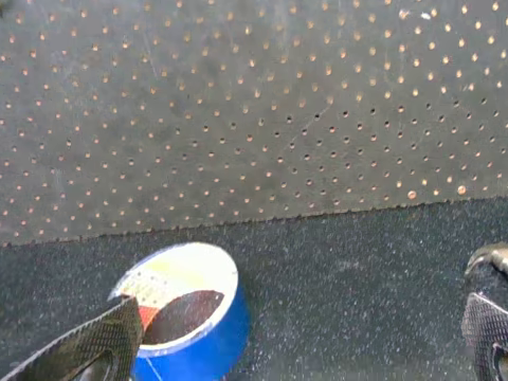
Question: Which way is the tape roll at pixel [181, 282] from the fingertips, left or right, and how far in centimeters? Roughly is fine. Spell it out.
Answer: ten centimetres left

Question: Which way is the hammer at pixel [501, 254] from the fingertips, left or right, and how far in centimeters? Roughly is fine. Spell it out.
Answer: sixteen centimetres right

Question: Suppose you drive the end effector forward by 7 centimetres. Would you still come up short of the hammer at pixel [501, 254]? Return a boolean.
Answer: true

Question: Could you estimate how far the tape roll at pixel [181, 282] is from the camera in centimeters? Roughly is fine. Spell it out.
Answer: twenty-eight centimetres

